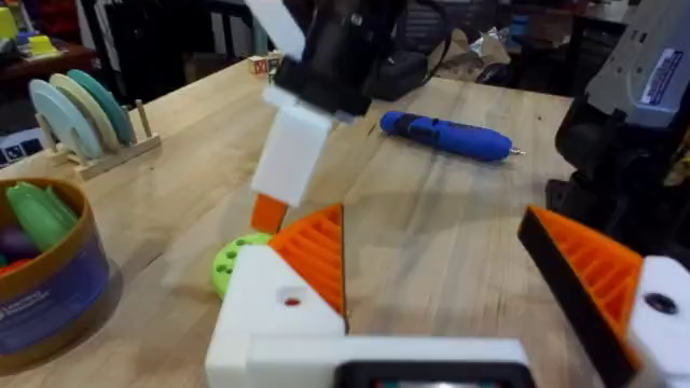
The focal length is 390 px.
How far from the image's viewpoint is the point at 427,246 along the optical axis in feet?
1.430

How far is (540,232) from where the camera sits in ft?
0.507

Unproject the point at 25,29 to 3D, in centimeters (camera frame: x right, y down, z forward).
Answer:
(-115.0, -61.1, 142.5)

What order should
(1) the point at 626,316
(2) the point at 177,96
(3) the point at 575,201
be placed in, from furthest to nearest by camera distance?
(2) the point at 177,96, (3) the point at 575,201, (1) the point at 626,316

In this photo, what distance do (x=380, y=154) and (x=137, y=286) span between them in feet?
1.229

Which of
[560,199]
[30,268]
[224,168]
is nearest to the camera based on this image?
[30,268]

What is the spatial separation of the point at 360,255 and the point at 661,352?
0.328 metres

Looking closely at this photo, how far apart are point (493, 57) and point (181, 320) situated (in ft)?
5.065

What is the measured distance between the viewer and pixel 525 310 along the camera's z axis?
0.366m

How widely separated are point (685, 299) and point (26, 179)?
17.16 inches

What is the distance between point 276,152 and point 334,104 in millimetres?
51

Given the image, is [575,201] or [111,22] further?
[111,22]

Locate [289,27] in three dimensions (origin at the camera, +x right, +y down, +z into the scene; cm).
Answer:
(-3.5, -11.5, 26.5)

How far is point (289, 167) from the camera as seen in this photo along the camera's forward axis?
0.873ft

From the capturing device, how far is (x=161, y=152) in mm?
587

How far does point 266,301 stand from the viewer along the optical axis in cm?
10.7

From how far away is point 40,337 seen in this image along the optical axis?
0.949 feet

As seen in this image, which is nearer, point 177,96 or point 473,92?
point 177,96

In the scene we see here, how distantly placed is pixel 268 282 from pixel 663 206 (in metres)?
0.406

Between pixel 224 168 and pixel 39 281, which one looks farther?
pixel 224 168

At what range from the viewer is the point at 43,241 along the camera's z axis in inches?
12.52

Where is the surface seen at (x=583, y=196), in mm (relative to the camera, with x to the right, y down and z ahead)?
(250, -1, 406)

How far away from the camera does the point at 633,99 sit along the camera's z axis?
1.068 feet
